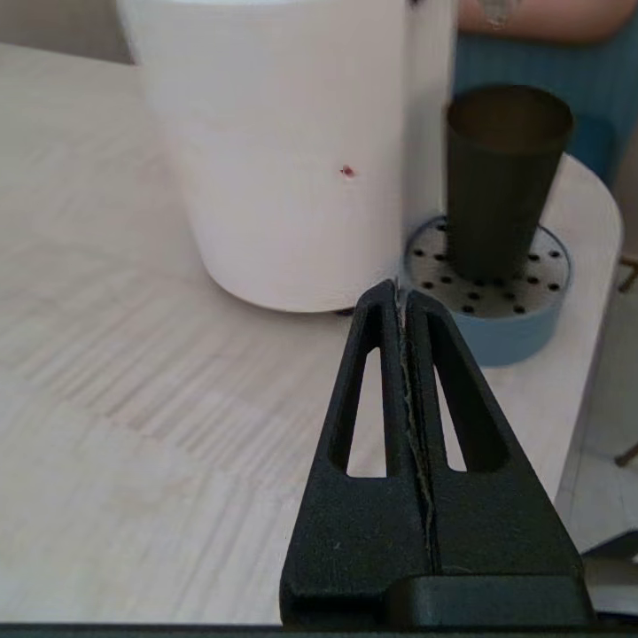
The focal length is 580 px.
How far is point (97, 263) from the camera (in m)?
0.52
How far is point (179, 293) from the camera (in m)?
0.49
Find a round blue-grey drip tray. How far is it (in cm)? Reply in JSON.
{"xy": [502, 308], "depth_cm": 39.0}
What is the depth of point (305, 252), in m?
0.39
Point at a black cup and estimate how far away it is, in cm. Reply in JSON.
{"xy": [509, 122], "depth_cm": 37.2}
